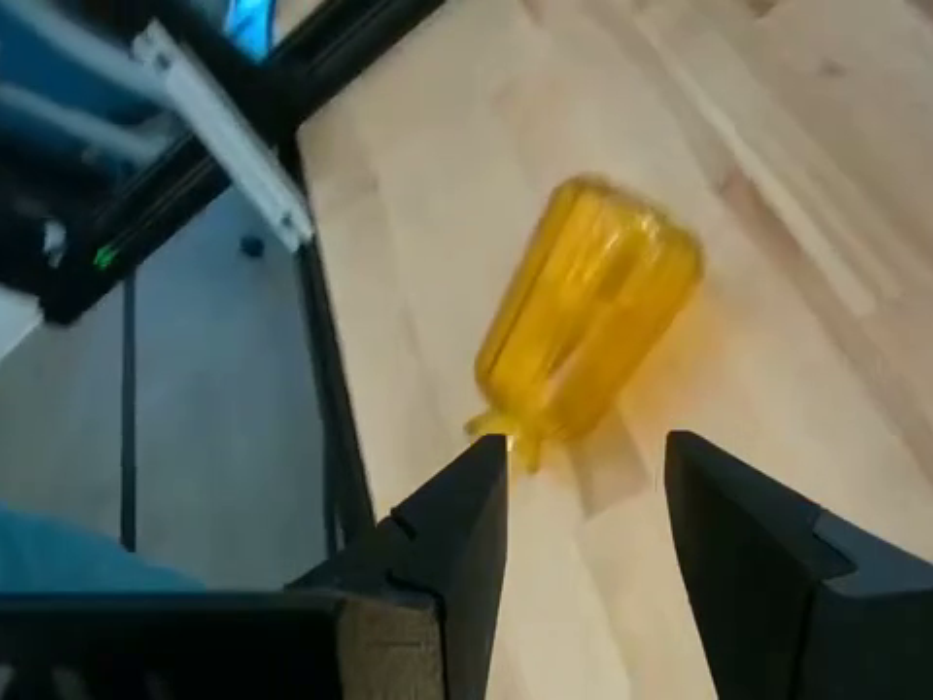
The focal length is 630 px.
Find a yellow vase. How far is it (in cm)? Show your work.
Position in the image: (609, 273)
Edges: (509, 287), (637, 365)
Apparent size = √((637 - 509)² + (365 - 287)²) = 150 px
True size ≈ 5.8 cm
Depth = focal length · true size / apparent size = 630 · 5.8 / 150 = 24.4 cm
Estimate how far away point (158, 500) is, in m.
1.80
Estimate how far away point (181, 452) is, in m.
1.82
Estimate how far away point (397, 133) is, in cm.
40.3
